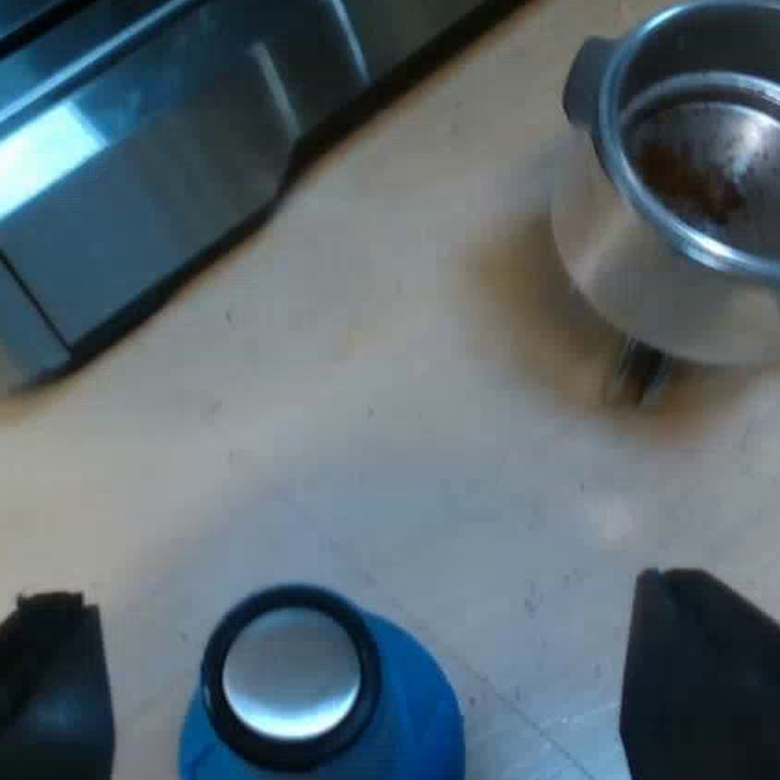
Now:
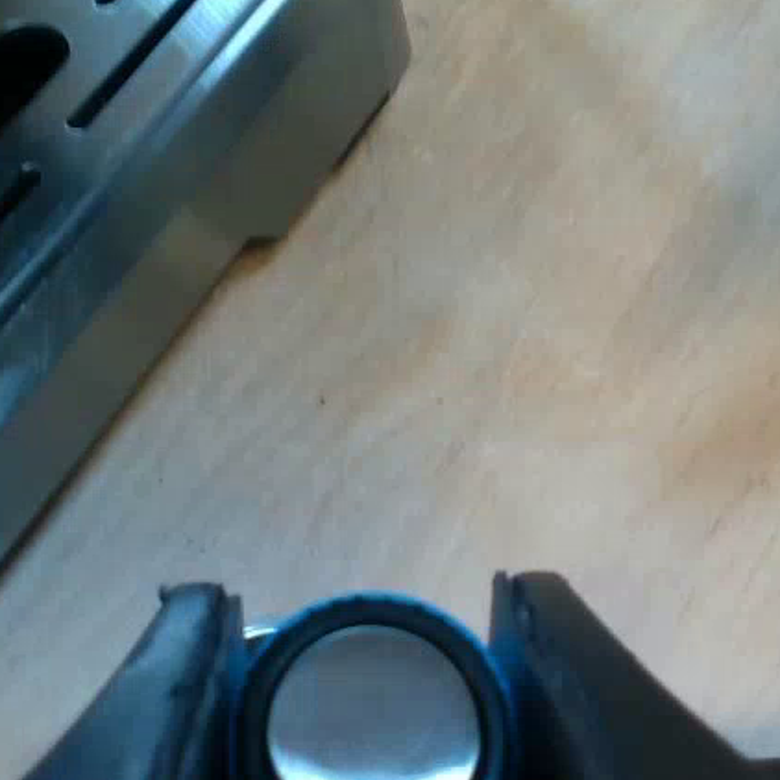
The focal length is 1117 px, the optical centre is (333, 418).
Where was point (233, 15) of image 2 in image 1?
out of view
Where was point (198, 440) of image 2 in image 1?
out of view
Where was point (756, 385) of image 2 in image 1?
out of view
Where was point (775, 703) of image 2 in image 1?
out of view
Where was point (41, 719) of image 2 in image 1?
[468, 174]
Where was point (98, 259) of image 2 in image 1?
out of view
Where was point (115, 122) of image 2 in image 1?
out of view
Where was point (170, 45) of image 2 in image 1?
out of view
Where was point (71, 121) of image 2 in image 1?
out of view
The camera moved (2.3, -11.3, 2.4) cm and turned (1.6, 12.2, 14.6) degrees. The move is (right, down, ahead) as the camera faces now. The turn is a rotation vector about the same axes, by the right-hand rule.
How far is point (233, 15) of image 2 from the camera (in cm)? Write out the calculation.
In image 1: out of view, so can't triangulate
Depth by eye ≈ 25.7 cm
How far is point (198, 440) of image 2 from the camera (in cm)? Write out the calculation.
In image 1: out of view, so can't triangulate
Depth by eye ≈ 27.0 cm
